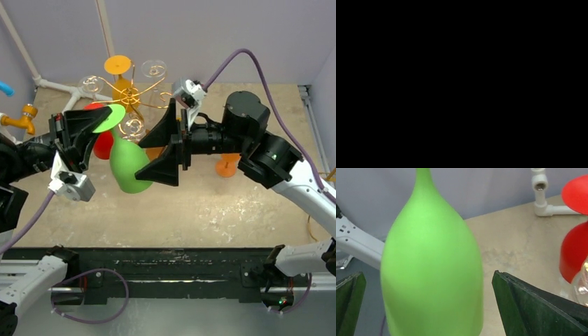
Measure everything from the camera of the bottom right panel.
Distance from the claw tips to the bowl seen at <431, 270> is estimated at 0.3 in.
